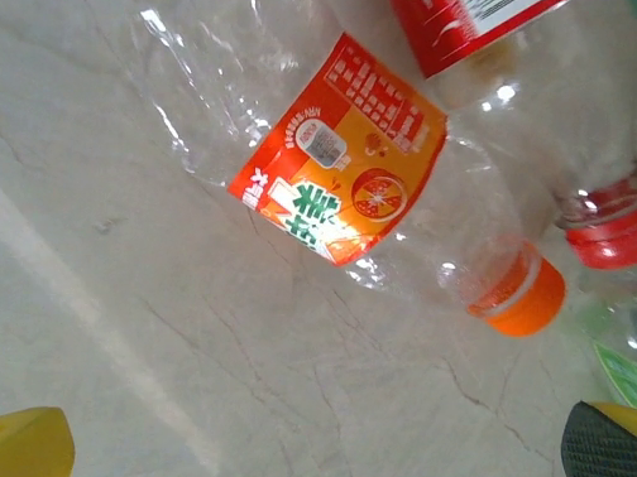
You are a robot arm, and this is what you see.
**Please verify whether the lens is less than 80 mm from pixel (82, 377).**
no

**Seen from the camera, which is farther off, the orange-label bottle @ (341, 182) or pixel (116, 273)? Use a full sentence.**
Between the orange-label bottle @ (341, 182) and pixel (116, 273), the one lying at greater depth is pixel (116, 273).

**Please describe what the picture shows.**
Several clear plastic bottles with colourful labels and caps lie on a pale, veined surface, with parts of a yellow and black gripper visible at the lower edges.

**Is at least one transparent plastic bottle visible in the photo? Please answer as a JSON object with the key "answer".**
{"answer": "yes"}

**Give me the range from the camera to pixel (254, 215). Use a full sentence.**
The distance between the lens and pixel (254, 215) is 183 mm.

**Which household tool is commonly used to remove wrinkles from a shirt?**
A clothes iron

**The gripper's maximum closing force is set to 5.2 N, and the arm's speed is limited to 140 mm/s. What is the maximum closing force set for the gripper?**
5.2 N

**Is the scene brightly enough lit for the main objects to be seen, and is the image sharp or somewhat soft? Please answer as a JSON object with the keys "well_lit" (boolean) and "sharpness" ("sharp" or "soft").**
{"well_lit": true, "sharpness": "soft"}

